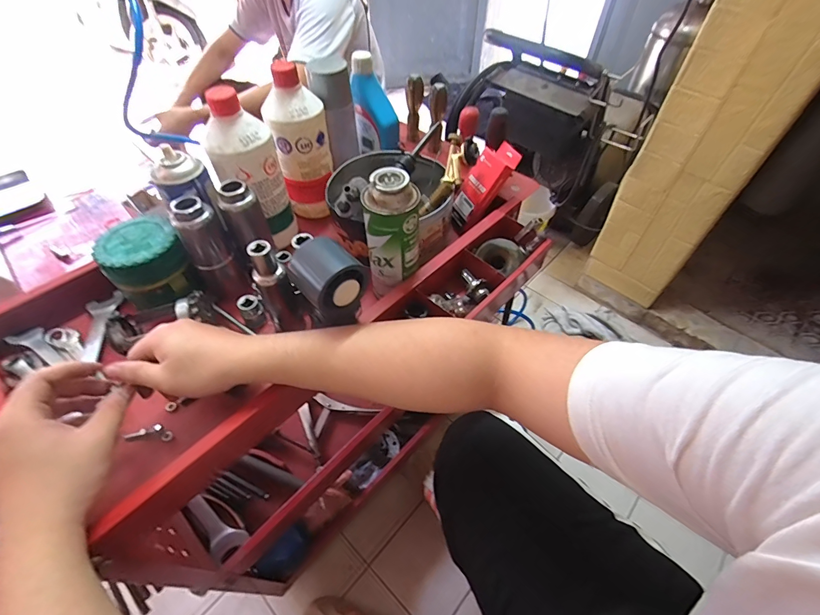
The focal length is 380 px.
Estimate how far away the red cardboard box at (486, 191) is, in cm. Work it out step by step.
Endpoints: (509, 144), (454, 225)
True size ≈ 15.2 cm
Size in pixels = √((509 - 454)² + (225 - 144)²) = 98 px
Distance from the camera = focal length × true size / size in pixels = 380 × 15.2 / 98 = 58.9 cm
